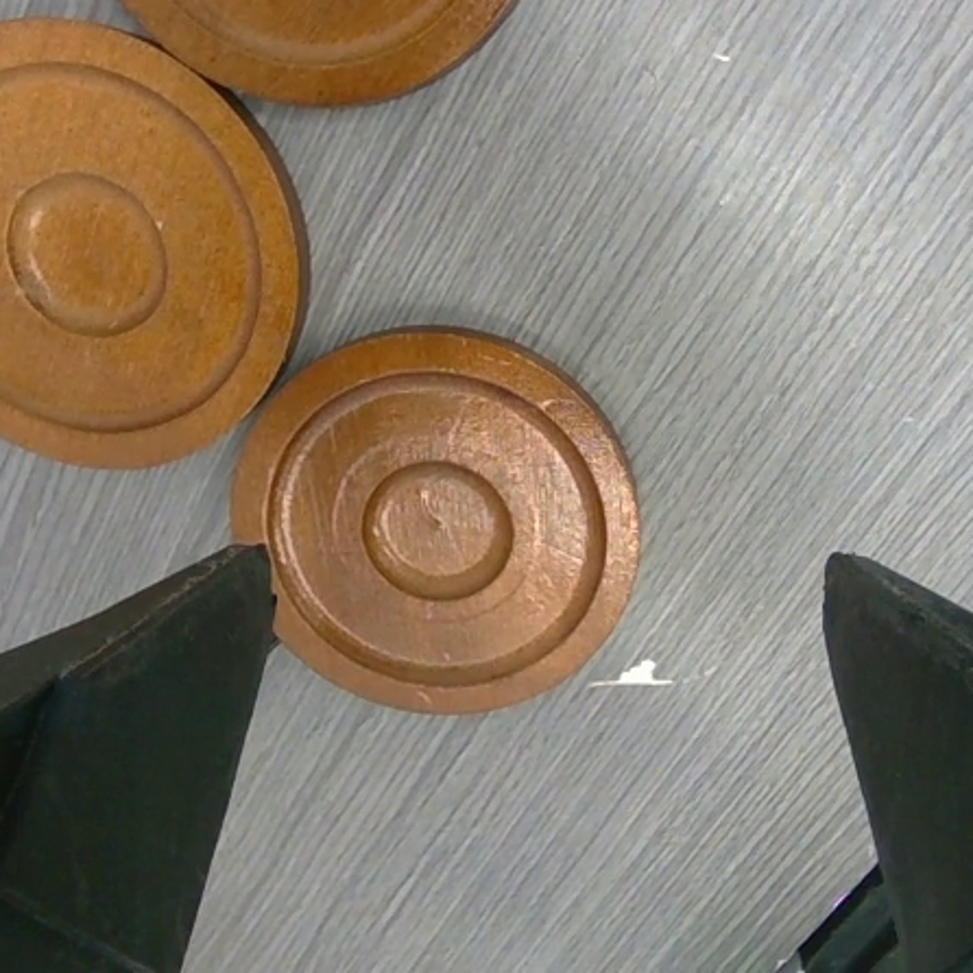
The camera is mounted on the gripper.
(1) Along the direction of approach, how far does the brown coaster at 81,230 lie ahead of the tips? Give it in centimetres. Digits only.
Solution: 11.2
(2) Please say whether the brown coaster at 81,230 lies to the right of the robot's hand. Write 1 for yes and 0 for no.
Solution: 0
